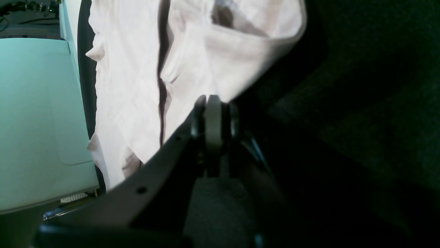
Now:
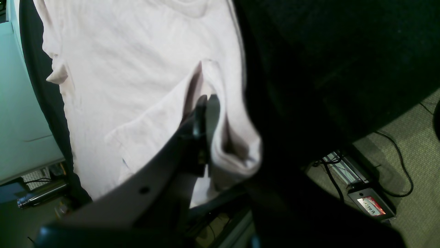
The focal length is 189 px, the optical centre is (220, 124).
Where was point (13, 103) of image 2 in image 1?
[65, 127]
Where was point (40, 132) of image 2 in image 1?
[82, 156]
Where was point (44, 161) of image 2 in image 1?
[81, 187]
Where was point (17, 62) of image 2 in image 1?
[76, 89]
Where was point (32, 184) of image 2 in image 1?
[65, 199]
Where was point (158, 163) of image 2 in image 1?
on the gripper
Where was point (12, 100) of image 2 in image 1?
[65, 124]
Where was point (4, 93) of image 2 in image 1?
[60, 117]
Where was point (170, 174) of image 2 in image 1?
on the gripper
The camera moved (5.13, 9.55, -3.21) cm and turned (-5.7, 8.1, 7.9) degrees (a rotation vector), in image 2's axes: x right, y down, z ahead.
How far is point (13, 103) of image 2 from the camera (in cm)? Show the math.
Match in image 1: (65, 127)
Lens distortion: too large to triangulate
Depth ≈ 58.4 cm
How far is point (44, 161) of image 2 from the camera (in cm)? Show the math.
Match in image 1: (81, 187)
Lens distortion: small
Corrected for the turn = (81, 187) rotated by (5.7, -8.1, -7.9) degrees = (51, 195)
Shift in y = 195 - 161 = 34 px
Pixels from centre = 195 - 124 = 71 px
Depth = (focal length · move down - pixels from centre · move ahead) / shift = (189 · 9.55 - 71 · (-3.21)) / 34 = (1804.95 - (-227.91)) / 34 = 2032.86 / 34 = 59.8 cm
